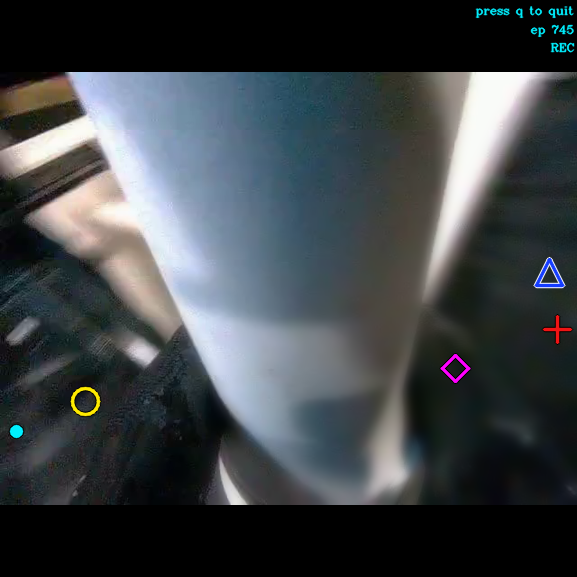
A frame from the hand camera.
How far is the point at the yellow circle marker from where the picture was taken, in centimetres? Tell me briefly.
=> 15.8 centimetres from the camera.
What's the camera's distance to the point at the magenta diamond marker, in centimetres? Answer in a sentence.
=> It's 7.4 centimetres away.
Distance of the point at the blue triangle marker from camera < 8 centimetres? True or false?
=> False
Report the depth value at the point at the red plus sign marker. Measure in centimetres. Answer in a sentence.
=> It's roughly 15.1 centimetres from the lens.
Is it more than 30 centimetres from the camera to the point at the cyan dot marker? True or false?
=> False
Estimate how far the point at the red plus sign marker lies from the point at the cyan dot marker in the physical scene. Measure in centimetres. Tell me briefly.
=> Around 23.7 centimetres, point to point.
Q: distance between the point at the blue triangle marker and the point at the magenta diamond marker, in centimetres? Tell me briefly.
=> approx 13.7 centimetres
